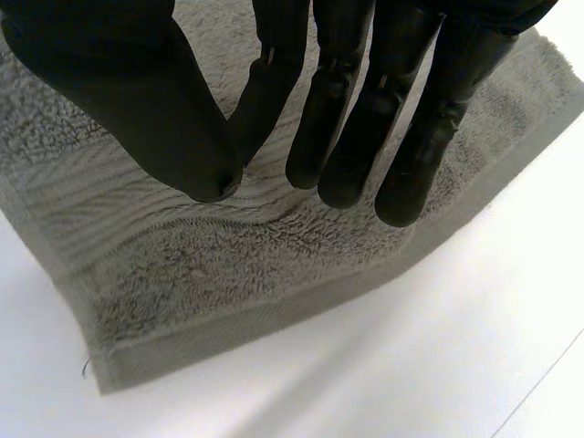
For this image, is pixel (x=170, y=365) less than 10 inches away from the camera? Yes or no? Answer: yes
Is pixel (x=568, y=246) nearer the camera than pixel (x=315, y=357), or is it the reverse? Answer: pixel (x=315, y=357)
So how far is pixel (x=576, y=174) from pixel (x=443, y=200)? Answer: roughly 5.1 inches
How far is it from pixel (x=170, y=365) over to pixel (x=401, y=306)? Answer: roughly 5.0 inches
How far into the scene is pixel (x=576, y=174), counting from the camera? Answer: roughly 10.7 inches
Identify the one closer to the camera: pixel (x=178, y=310) or pixel (x=443, y=200). Answer: pixel (x=178, y=310)
If I'm looking through this camera, how far away is pixel (x=401, y=306)? Answer: roughly 8.0 inches
